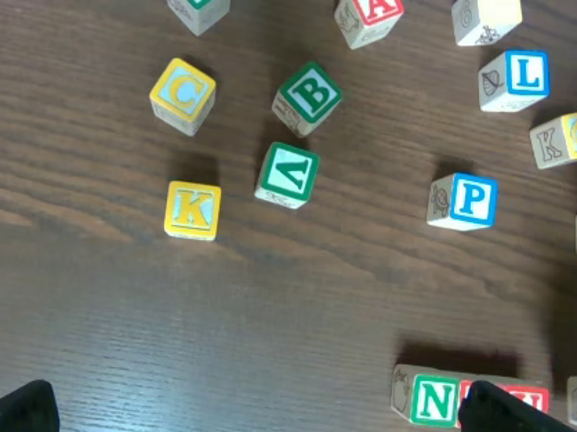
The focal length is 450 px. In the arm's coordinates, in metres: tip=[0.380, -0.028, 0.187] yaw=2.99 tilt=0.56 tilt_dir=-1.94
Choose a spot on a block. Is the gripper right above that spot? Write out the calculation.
Block: pixel (184, 91)
Going straight down, the gripper lands at: (212, 327)
Offset right in the picture: about -0.021 m
Offset up in the picture: about 0.139 m
Picture right, in the arm's axes = (cos(yaw), sin(yaw)) = (cos(2.99), sin(2.99)) = (-0.989, 0.151)
Picture up, in the arm's axes = (-sin(yaw), cos(yaw)) = (-0.151, -0.989)
Move = offset right * picture right + offset up * picture up = -0.021 * (-0.989, 0.151) + 0.139 * (-0.151, -0.989) = (0.000, -0.141) m
Target = tip + move = (0.380, -0.028) + (0.000, -0.141) = (0.380, -0.169) m
Distance to move = sqrt(0.000^2 + (-0.141)^2) = 0.141 m
Lined up (within 0.02 m)? 0.141 >= 0.02, so no
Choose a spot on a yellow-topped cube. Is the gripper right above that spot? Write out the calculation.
Yellow-topped cube: pixel (192, 199)
Going straight down, the gripper lands at: (212, 327)
Offset right in the picture: about -0.015 m
Offset up in the picture: about 0.076 m
Picture right, in the arm's axes = (cos(yaw), sin(yaw)) = (cos(2.99), sin(2.99)) = (-0.989, 0.151)
Picture up, in the arm's axes = (-sin(yaw), cos(yaw)) = (-0.151, -0.989)
Move = offset right * picture right + offset up * picture up = -0.015 * (-0.989, 0.151) + 0.076 * (-0.151, -0.989) = (0.003, -0.077) m
Target = tip + move = (0.380, -0.028) + (0.003, -0.077) = (0.383, -0.105) m
Distance to move = sqrt(0.003^2 + (-0.077)^2) = 0.077 m
Lined up (within 0.02 m)? 0.077 >= 0.02, so no
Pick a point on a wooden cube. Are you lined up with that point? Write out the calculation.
Wooden cube: pixel (570, 138)
Going straight down, the gripper lands at: (212, 327)
Offset right in the picture: about 0.230 m
Offset up in the picture: about 0.125 m
Picture right, in the arm's axes = (cos(yaw), sin(yaw)) = (cos(2.99), sin(2.99)) = (-0.989, 0.151)
Picture up, in the arm's axes = (-sin(yaw), cos(yaw)) = (-0.151, -0.989)
Move = offset right * picture right + offset up * picture up = 0.230 * (-0.989, 0.151) + 0.125 * (-0.151, -0.989) = (-0.246, -0.089) m
Target = tip + move = (0.380, -0.028) + (-0.246, -0.089) = (0.134, -0.117) m
Distance to move = sqrt((-0.246)^2 + (-0.089)^2) = 0.262 m
Lined up (within 0.02 m)? 0.262 >= 0.02, so no
